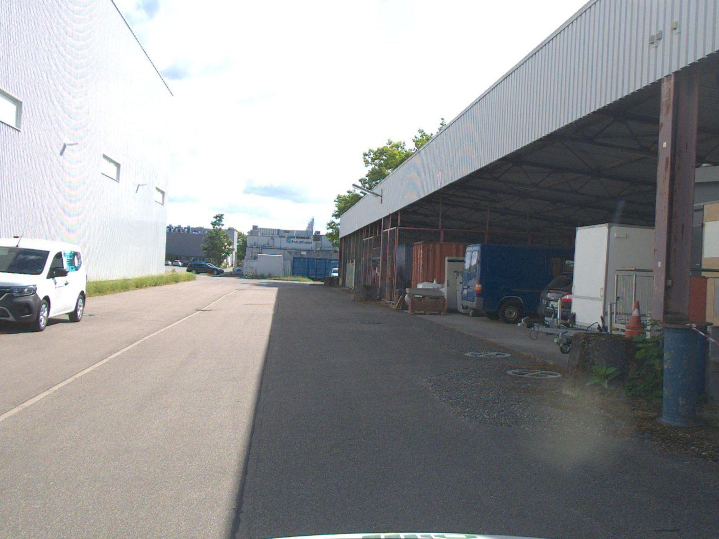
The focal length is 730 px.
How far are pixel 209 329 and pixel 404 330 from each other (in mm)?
4804

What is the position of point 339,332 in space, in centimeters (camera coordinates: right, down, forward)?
(-47, 142, 1716)

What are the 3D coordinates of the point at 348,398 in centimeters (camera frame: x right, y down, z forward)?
(-13, 147, 872)

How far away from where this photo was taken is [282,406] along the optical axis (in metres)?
8.05

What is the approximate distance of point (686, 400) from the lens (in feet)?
23.8

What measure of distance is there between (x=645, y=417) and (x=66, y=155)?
29798 mm

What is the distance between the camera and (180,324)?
19444 mm

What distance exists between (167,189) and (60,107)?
28804mm

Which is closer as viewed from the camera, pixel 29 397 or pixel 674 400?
pixel 674 400

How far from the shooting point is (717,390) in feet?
27.7

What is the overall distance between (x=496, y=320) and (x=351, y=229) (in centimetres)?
2922

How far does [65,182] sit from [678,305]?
95.0 feet

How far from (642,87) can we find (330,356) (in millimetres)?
6471

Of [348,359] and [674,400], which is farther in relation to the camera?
[348,359]

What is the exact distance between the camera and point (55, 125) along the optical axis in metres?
30.4

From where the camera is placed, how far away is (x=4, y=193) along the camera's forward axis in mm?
25285

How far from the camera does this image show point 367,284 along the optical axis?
43413mm

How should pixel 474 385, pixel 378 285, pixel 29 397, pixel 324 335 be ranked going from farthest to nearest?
pixel 378 285 > pixel 324 335 > pixel 474 385 > pixel 29 397

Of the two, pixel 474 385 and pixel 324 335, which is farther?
pixel 324 335

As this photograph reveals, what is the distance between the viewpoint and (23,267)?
16.6m

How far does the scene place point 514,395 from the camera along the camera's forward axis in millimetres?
8877

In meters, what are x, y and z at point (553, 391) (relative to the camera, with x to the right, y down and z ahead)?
(2.44, 1.46, 9.08)

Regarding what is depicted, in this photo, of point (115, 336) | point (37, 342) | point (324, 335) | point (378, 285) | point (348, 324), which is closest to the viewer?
point (37, 342)
